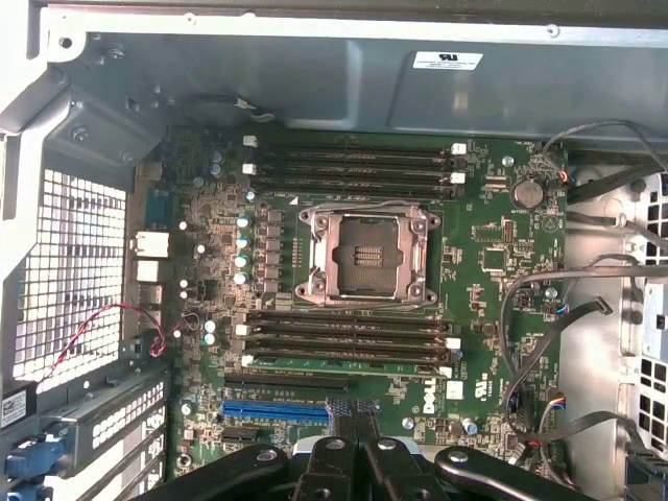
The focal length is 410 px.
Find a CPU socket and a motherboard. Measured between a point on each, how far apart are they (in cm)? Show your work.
CPU socket: pixel (367, 247), depth ≈ 30.5 cm
Motherboard: pixel (347, 263), depth ≈ 30.5 cm
Difference in the image plane ≈ 1.9 cm
Depth difference = 30.5 - 30.5 = 0.0 cm
Total distance = √(difference in the image plane² + depth difference²) = √(1.9² + 0.0²) = 1.9 cm
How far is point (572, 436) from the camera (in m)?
0.31
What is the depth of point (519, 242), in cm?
30.3
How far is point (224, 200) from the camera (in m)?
0.31
